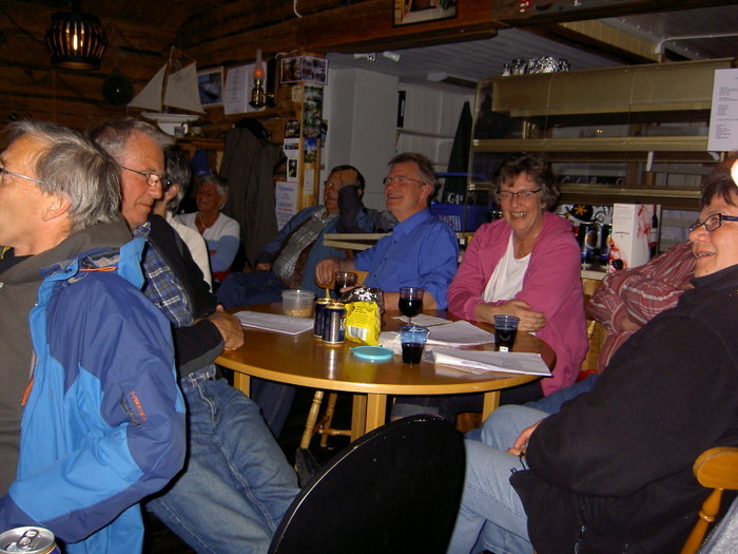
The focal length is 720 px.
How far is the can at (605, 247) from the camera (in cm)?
305.6
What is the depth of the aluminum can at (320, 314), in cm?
233.2
